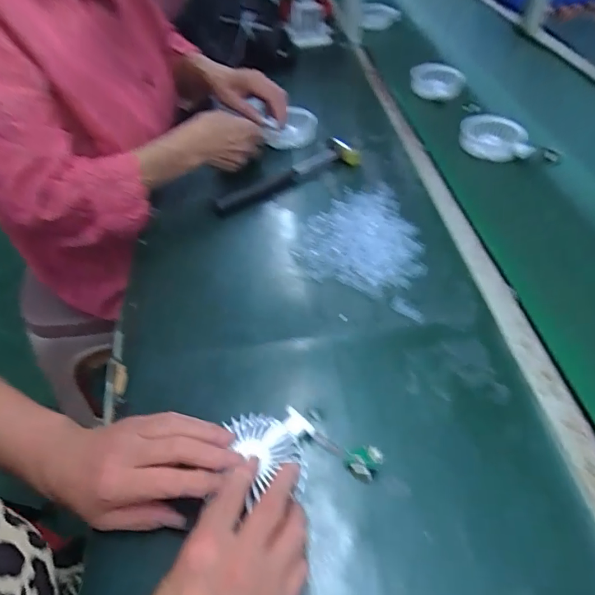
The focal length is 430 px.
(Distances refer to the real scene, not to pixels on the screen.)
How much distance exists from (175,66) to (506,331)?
685 millimetres

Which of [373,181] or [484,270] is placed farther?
[373,181]

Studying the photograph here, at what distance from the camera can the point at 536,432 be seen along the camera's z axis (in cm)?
38.3

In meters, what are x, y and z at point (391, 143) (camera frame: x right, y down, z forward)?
(0.154, -0.252, 0.696)

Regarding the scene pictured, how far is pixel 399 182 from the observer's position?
2.057 ft

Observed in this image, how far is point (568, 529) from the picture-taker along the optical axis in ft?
1.085

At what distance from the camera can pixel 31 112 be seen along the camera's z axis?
46.6 centimetres

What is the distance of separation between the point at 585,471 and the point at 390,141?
53.3cm

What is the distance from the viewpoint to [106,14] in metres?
0.528

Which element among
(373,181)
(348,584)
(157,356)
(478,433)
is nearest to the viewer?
(348,584)

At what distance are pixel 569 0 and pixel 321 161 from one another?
911 millimetres

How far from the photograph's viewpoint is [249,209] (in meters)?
0.610

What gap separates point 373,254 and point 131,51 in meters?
0.430

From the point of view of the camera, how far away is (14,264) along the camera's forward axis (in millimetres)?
1579

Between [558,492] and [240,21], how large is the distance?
925 mm

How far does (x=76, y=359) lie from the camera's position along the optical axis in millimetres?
848

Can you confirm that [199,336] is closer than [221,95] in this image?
Yes

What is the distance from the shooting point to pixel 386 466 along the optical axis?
0.369 metres

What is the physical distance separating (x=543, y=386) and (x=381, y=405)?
0.161 m

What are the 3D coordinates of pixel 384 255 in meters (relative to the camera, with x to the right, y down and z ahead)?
(0.106, -0.052, 0.520)

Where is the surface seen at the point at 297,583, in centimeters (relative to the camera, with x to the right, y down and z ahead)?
(0.0, 18.5, 27.6)

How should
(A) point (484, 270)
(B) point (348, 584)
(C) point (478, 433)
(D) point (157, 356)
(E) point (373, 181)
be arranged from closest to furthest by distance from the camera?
(B) point (348, 584) → (C) point (478, 433) → (D) point (157, 356) → (A) point (484, 270) → (E) point (373, 181)

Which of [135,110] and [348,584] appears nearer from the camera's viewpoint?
[348,584]
